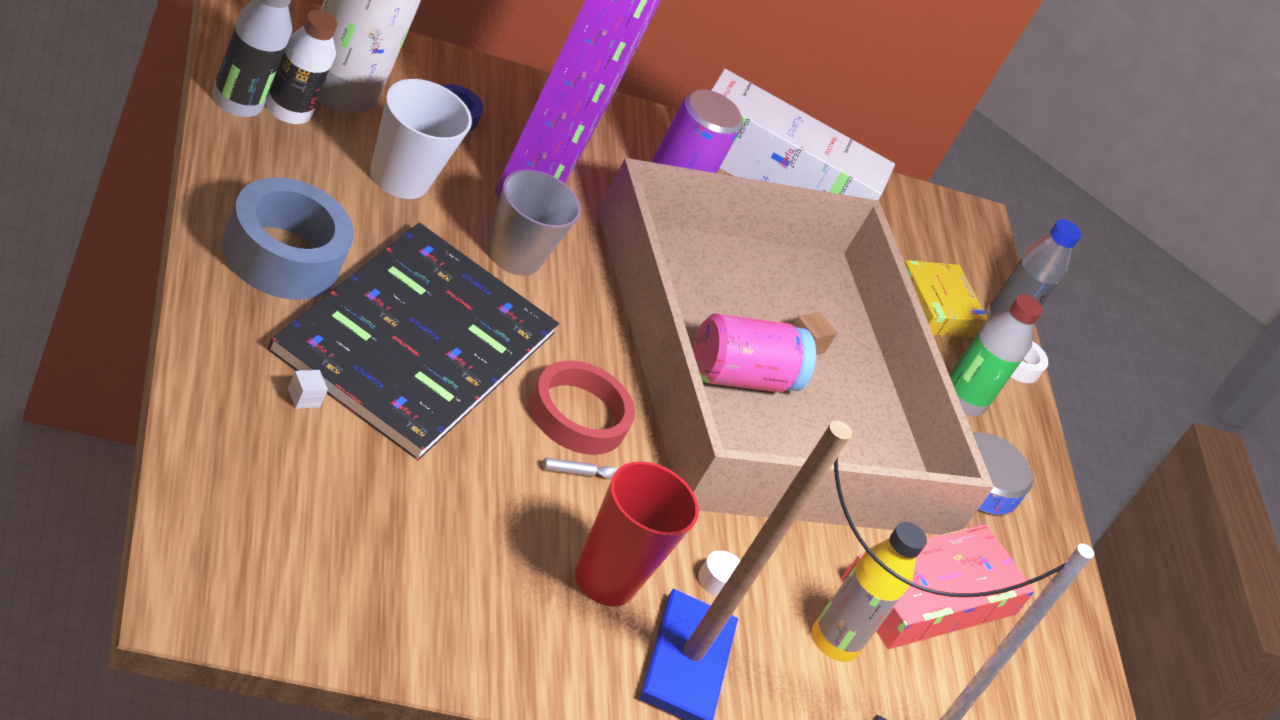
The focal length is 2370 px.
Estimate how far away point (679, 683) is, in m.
2.009
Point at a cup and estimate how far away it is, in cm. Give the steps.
Location: (417, 136)
Edge pixels: (408, 198), (434, 83)
Apparent span = sqrt((434 - 408)^2 + (198 - 83)^2) = 118 px
Real span ≈ 11.7 cm
Depth = focal length * real span / apparent span = 2370 * 11.7 / 118 = 235.0 cm
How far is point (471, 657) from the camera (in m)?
1.959
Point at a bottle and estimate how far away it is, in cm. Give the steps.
Location: (303, 69)
Edge pixels: (282, 57), (327, 75)
Apparent span = sqrt((327 - 282)^2 + (75 - 57)^2) = 48 px
Real span ≈ 4.7 cm
Depth = focal length * real span / apparent span = 2370 * 4.7 / 48 = 232.1 cm
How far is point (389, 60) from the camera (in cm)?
236.8
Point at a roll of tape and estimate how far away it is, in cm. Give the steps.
Location: (568, 428)
Edge pixels: (537, 383), (626, 431)
Apparent span = sqrt((626 - 537)^2 + (431 - 383)^2) = 101 px
Real span ≈ 9.3 cm
Depth = focal length * real span / apparent span = 2370 * 9.3 / 101 = 218.2 cm
